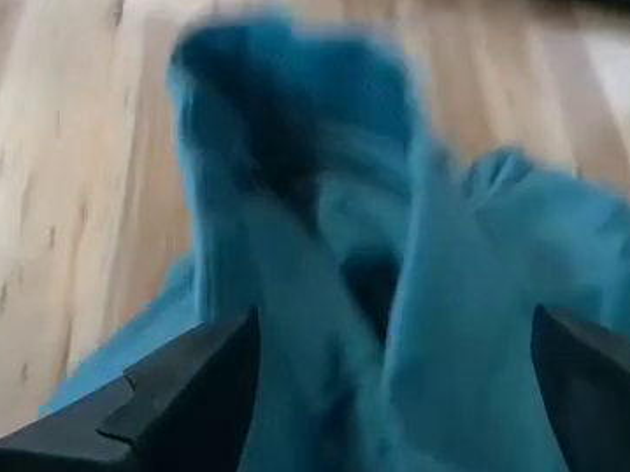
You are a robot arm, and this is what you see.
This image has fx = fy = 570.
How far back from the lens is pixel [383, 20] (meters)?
~0.36 m

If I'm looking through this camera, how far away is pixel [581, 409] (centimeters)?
~8 cm

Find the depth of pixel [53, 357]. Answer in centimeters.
~22 cm

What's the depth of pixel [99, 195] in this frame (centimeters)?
~26 cm

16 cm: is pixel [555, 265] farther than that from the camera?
yes

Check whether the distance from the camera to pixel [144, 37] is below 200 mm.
no

